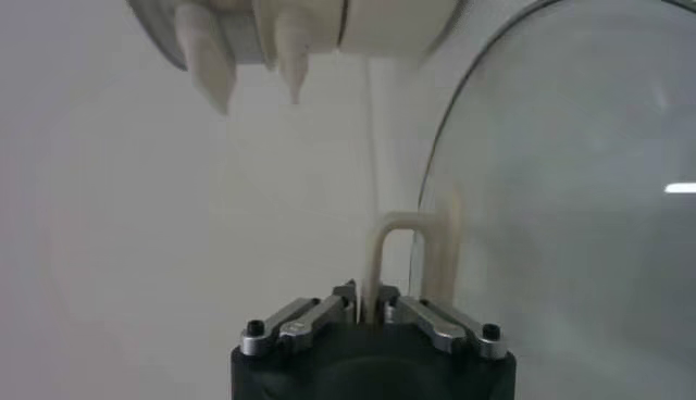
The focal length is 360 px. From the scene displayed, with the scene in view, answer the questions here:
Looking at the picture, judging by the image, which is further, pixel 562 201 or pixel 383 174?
pixel 383 174

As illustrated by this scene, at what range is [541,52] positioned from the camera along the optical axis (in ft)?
0.600

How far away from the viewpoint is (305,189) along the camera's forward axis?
0.580 m

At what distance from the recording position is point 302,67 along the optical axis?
0.827 ft

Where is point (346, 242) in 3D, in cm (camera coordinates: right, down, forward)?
(-0.6, 6.8, 58.7)

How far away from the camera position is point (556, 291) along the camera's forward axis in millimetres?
186

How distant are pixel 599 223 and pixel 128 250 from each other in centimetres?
61.1

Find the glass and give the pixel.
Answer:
[567, 163]

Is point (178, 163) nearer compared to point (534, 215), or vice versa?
point (534, 215)

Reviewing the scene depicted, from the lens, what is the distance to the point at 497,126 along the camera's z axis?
22.8cm

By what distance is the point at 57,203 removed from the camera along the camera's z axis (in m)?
0.545

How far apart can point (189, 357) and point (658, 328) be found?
60.7 cm

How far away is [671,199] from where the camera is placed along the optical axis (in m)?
0.126

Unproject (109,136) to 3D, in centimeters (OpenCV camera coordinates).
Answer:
(-37.3, -10.1, 55.0)

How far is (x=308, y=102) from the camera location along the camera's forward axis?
0.579m

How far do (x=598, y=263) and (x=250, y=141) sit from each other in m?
0.508

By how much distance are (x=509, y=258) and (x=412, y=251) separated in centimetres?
22.4

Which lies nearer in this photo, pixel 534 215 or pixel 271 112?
pixel 534 215
